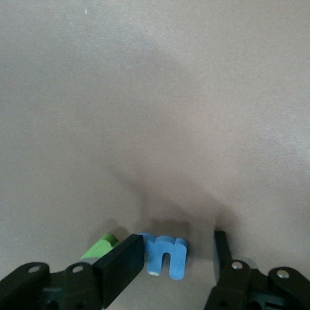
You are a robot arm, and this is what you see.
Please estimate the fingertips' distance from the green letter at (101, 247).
about 4.7 centimeters
